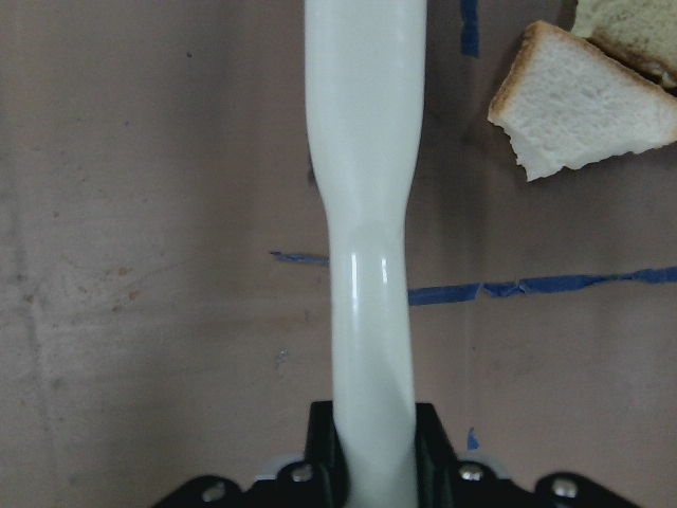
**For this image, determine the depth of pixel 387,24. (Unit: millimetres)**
Its depth is about 141 millimetres.

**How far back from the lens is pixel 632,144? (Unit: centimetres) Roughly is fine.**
28 centimetres or so.

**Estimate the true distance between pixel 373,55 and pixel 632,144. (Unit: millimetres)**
Around 206 millimetres.

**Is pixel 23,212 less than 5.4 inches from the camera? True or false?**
False.

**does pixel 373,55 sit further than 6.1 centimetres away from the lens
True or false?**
True.

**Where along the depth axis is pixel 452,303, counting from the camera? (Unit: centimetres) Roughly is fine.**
It's 30 centimetres away.

